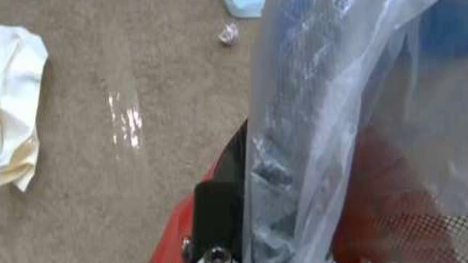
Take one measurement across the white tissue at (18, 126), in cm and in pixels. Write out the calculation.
Actual span ≈ 20.7 cm
Edges: (9, 26), (25, 188)
Span in the image = √((25 − 9)² + (188 − 26)²) = 163 px
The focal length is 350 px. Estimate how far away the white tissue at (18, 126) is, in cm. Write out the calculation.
Distance = focal length × actual span ÷ span in the image = 350 × 20.7 ÷ 163 = 44.4 cm
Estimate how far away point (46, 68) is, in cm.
52.4
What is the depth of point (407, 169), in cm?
17.4
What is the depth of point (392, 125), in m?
0.158
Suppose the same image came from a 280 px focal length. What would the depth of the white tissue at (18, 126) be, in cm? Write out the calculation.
Distance = focal length × actual span ÷ span in the image = 280 × 20.7 ÷ 163 = 35.6 cm
